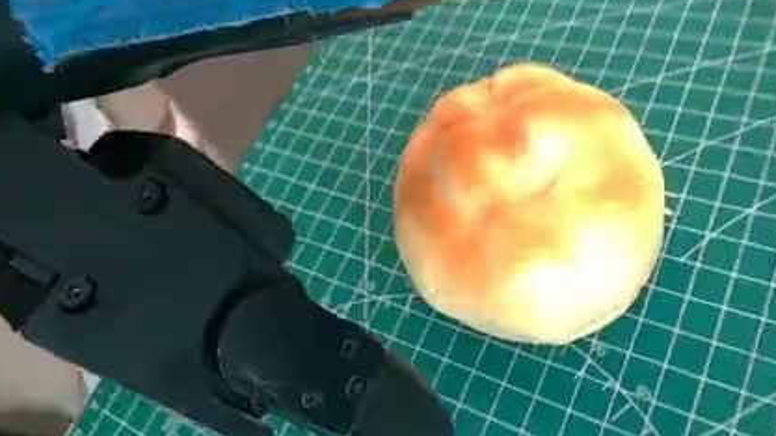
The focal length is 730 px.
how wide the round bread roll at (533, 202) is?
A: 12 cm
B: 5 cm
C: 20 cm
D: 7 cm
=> D
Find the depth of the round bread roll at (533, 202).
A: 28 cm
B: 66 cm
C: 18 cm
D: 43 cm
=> C
